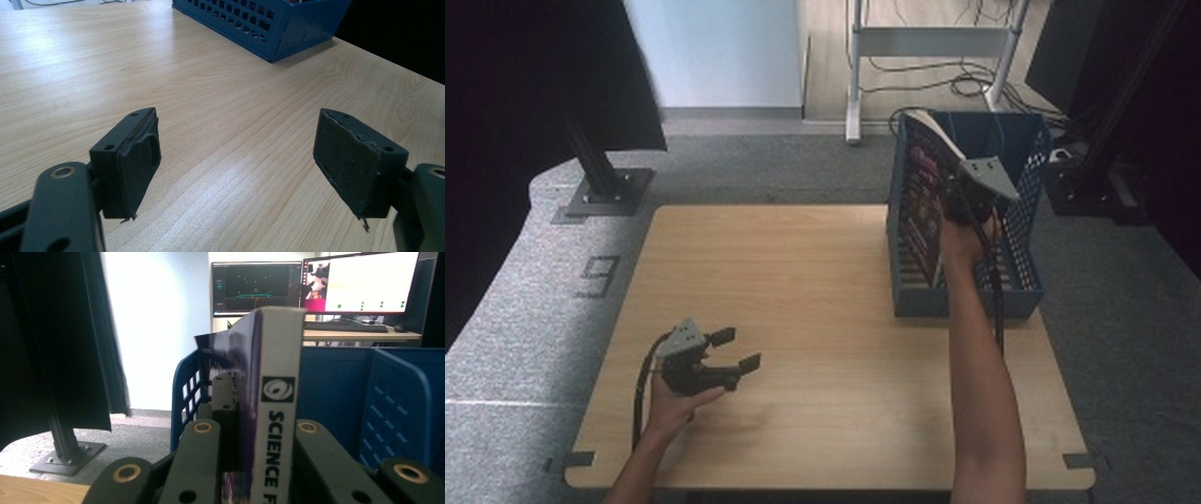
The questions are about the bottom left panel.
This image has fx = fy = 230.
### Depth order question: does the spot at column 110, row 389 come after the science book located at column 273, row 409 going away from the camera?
Yes

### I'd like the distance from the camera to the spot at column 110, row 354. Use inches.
66.9 in

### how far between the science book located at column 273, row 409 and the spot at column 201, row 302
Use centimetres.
159.4 cm

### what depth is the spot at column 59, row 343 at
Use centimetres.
122.3 cm

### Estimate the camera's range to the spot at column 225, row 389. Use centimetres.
9.3 cm

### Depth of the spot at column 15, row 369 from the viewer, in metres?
1.199 m

